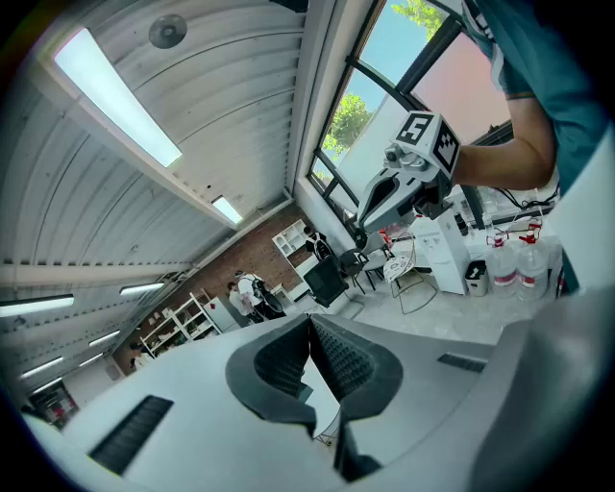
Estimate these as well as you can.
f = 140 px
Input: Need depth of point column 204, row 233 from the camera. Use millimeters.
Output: Roughly 3719 mm.
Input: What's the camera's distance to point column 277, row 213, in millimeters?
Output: Point column 277, row 213 sits about 5383 mm away.
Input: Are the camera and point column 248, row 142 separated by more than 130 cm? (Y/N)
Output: Y
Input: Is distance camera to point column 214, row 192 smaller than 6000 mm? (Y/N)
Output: Y
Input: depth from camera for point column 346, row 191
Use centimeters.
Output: It's roughly 323.8 cm from the lens.
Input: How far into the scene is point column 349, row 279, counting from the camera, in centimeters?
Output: Around 394.2 cm.
